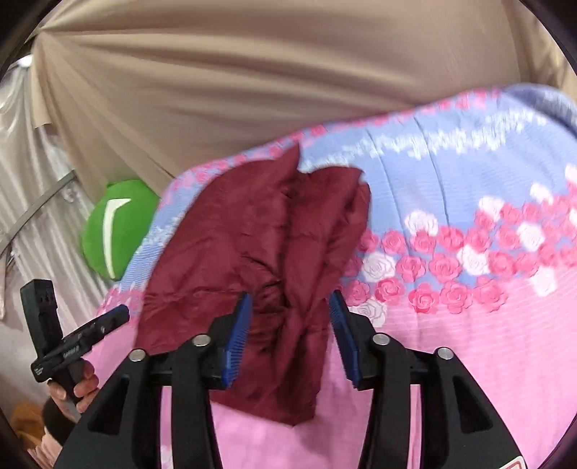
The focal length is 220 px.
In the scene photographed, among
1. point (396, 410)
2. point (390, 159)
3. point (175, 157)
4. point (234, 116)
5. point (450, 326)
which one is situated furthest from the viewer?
point (175, 157)

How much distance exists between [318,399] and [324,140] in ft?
1.344

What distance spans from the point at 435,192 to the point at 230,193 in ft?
0.852

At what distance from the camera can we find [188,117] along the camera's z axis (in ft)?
1.384

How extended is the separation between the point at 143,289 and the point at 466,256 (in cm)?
59.9

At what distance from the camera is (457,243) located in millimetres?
179

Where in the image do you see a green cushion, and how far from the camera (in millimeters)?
(108, 231), 539 millimeters

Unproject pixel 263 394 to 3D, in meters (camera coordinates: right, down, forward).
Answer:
(-0.023, 0.129, 0.151)

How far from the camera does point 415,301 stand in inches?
6.72

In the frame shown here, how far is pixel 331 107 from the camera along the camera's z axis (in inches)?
15.02

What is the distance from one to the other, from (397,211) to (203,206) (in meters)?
0.254

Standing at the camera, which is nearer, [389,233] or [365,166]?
[389,233]

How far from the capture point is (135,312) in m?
0.386

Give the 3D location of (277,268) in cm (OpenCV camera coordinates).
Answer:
(-1.2, 2.5, 19.6)

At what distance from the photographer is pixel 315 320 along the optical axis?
0.586 ft

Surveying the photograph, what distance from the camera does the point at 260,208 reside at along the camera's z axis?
0.783 ft

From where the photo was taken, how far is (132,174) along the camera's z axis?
0.581 metres

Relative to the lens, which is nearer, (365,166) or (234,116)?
(365,166)
